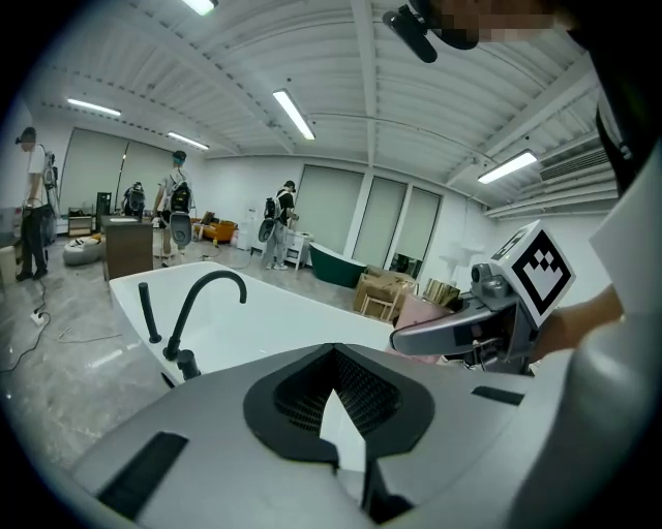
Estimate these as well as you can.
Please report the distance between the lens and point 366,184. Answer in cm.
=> Approximately 330.3 centimeters.
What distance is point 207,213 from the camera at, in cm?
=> Approximately 413.9 centimeters.
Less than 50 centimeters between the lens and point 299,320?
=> No.
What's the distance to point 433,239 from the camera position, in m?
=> Approximately 3.113 meters.
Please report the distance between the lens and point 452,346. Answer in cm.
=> Approximately 11.0 centimeters.
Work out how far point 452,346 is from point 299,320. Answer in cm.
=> Approximately 93.7 centimeters.
